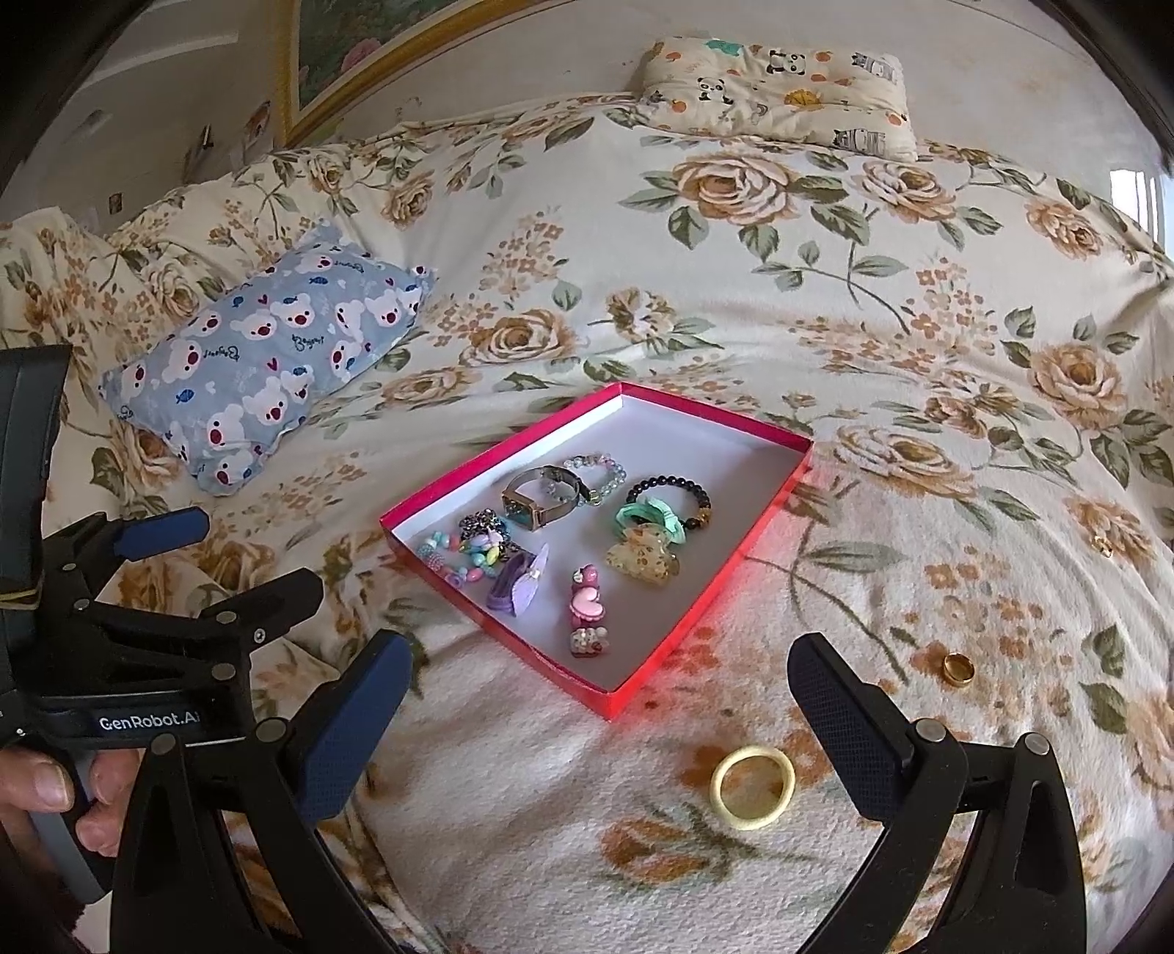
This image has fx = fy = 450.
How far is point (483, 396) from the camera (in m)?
0.532
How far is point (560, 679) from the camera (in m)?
0.206
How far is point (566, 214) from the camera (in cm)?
58.2
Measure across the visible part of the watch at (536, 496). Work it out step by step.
True size ≈ 6.3 cm
Endpoints: (505, 513), (577, 476)
Size in pixels = sqrt((577 - 505)^2 + (513 - 476)^2) = 81 px
